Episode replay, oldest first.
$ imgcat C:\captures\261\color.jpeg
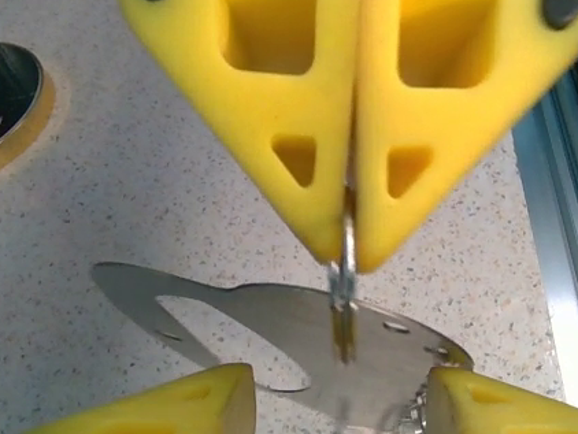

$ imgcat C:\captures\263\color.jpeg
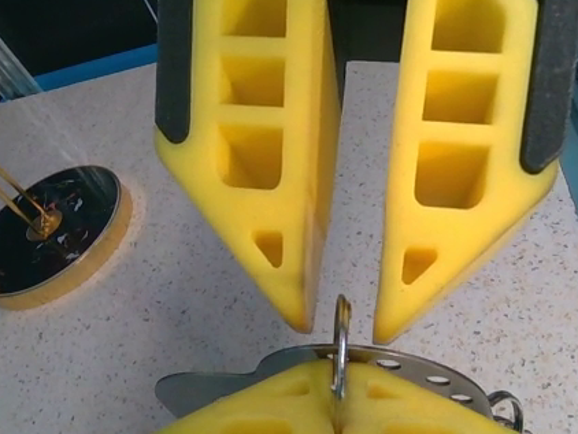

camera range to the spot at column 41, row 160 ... 25.0 in.
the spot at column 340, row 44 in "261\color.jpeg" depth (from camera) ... 2.2 in.
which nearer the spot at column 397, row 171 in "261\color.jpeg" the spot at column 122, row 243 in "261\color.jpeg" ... The spot at column 397, row 171 in "261\color.jpeg".
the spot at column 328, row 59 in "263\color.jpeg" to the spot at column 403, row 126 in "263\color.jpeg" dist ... 0.9 in.
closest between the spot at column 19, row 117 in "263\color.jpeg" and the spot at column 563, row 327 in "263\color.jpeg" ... The spot at column 563, row 327 in "263\color.jpeg".
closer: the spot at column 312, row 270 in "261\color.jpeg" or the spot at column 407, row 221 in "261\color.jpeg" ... The spot at column 407, row 221 in "261\color.jpeg".
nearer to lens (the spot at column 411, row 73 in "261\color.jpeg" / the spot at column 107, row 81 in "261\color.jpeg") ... The spot at column 411, row 73 in "261\color.jpeg".
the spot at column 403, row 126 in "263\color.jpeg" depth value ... 3.1 in.
